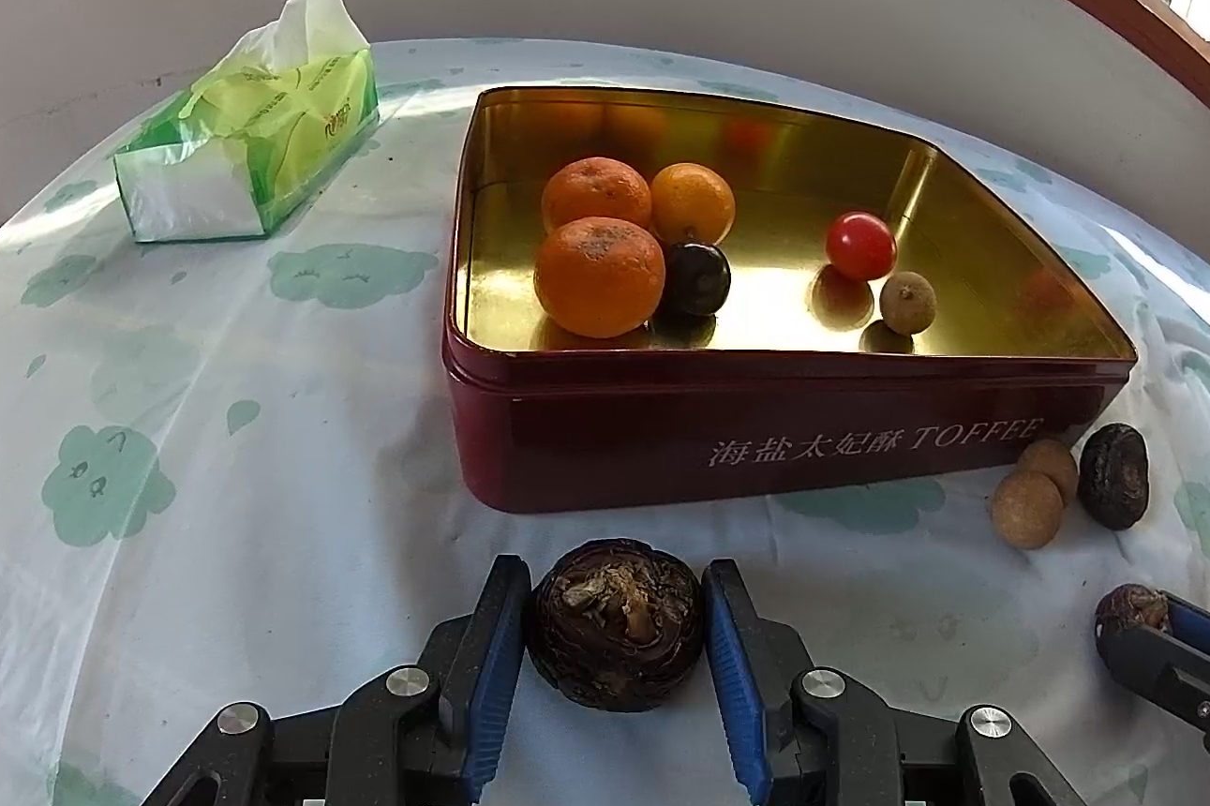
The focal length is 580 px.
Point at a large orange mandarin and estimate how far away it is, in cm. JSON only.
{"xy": [602, 272], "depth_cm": 16.5}
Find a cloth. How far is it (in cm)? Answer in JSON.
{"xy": [159, 484], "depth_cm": 13.1}
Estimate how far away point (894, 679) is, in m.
0.120
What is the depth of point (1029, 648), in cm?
12.6
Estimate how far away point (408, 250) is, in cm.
21.2
